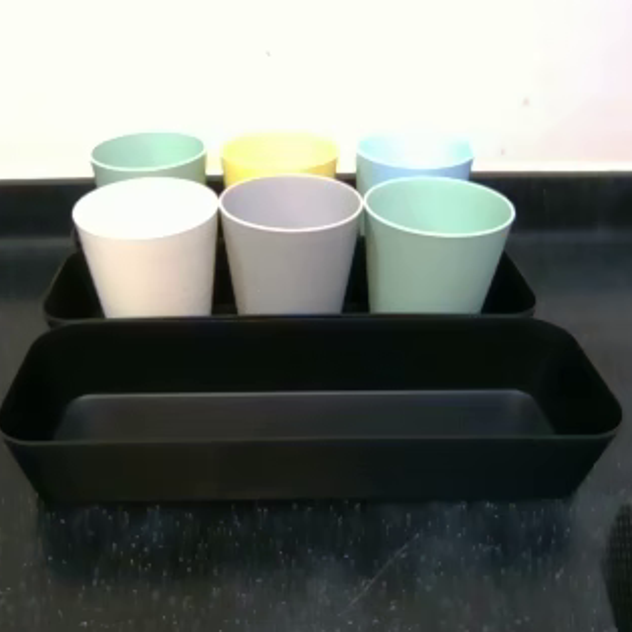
**What's your best estimate of how long the black tray @ (407, 407) is? (Unit: m) Number only.**
0.275

**For a two-finger grasp, how wide is the stored white cup @ (147, 216)? (Unit: m) Number only.**
0.068

**Could you work out the distance between the yellow cup @ (272, 153) and the stored white cup @ (147, 216)? (Unit: m) Number only.**
0.113

**Depth-wise, which is further back, the yellow cup @ (272, 153) or the black tray @ (407, 407)?**
yellow cup

